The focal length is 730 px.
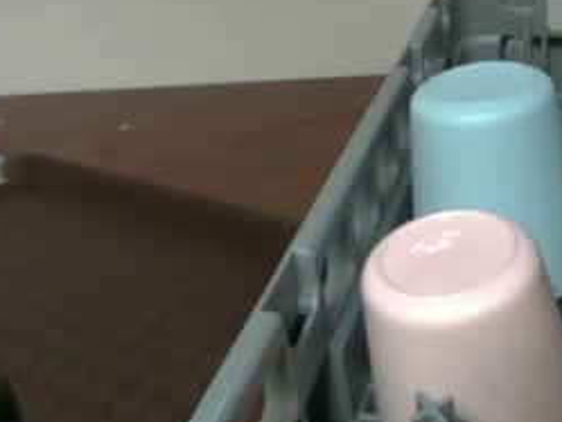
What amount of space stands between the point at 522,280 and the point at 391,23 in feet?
1.37

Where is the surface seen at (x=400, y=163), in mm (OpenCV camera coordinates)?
(57, -22, 342)

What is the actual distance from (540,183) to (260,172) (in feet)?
0.86

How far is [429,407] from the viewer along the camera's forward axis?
208 millimetres

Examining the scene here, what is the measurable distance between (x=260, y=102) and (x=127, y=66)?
0.425ft

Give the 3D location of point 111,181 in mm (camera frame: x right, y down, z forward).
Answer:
(-109, -20, 509)

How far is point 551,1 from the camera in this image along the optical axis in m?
0.48

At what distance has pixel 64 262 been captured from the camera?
44.0 centimetres

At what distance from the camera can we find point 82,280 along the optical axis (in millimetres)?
423

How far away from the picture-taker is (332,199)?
27.1cm

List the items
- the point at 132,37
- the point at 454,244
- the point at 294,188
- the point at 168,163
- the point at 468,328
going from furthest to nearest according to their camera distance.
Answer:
the point at 132,37
the point at 168,163
the point at 294,188
the point at 454,244
the point at 468,328

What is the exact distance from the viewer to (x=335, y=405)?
0.891 ft

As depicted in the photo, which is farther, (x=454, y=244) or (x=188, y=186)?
(x=188, y=186)

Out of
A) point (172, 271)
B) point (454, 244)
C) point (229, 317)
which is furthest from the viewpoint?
point (172, 271)

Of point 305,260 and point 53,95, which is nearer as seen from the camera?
point 305,260

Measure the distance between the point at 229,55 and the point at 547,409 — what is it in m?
0.47

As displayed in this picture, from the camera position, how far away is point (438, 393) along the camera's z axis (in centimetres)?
21.3

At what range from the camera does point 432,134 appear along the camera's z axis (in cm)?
27.6

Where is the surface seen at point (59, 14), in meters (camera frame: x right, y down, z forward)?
(-0.179, -0.163, 0.632)

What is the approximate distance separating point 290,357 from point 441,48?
0.911ft

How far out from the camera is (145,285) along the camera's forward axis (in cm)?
41.1

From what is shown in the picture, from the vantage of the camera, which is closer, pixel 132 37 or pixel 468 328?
pixel 468 328

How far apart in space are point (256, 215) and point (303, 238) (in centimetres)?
20.2
